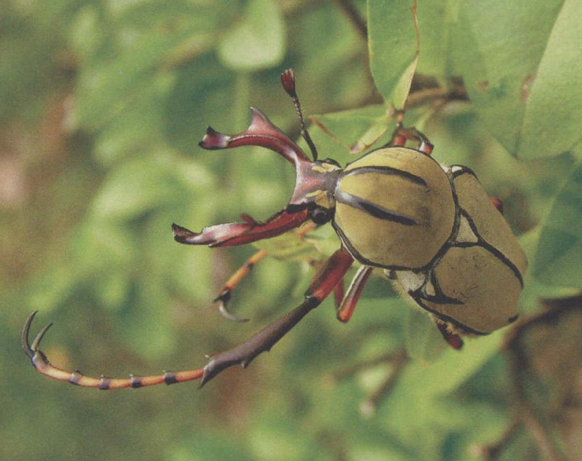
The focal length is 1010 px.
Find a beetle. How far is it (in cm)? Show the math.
Pixel: (371, 233)
Edges: (28, 317), (503, 219)
Apparent size = sqrt((503 - 28)^2 + (317 - 219)^2) = 485 px
Real size ≈ 4.6 cm
Depth = focal length * real size / apparent size = 1010 * 4.6 / 485 = 9.6 cm
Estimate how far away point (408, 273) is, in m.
0.097
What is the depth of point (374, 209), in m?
0.091
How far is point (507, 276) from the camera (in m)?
0.098
